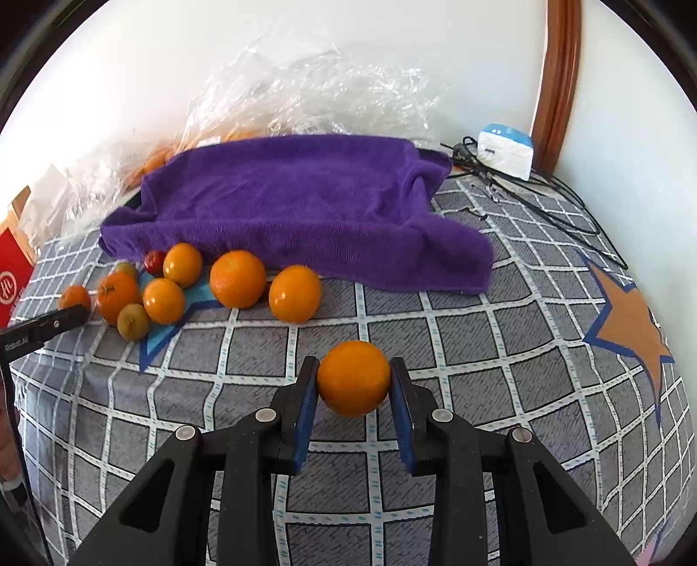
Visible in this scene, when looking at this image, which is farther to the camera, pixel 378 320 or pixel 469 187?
pixel 469 187

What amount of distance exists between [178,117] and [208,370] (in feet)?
1.710

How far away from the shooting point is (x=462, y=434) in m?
0.065

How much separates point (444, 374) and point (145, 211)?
344 mm

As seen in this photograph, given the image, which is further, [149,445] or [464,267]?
[464,267]

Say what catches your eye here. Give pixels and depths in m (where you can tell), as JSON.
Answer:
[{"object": "red box", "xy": [13, 279]}, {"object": "purple towel", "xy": [296, 204], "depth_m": 0.241}]

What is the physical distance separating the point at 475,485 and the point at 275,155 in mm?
374

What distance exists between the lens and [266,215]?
23.0 centimetres

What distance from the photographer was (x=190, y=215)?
237 mm

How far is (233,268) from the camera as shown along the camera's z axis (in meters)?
0.156

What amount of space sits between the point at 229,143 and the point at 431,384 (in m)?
0.379

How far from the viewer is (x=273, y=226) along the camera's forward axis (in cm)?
16.9

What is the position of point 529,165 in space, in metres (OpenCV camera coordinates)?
(0.259, -0.193, 0.300)

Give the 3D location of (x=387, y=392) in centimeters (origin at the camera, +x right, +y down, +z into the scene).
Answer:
(1.4, 3.9, 10.3)

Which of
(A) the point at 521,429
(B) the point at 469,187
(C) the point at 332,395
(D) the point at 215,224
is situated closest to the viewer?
(A) the point at 521,429

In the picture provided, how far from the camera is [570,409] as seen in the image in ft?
0.355

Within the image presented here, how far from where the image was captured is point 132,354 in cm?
13.8

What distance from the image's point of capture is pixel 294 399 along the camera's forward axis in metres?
0.083
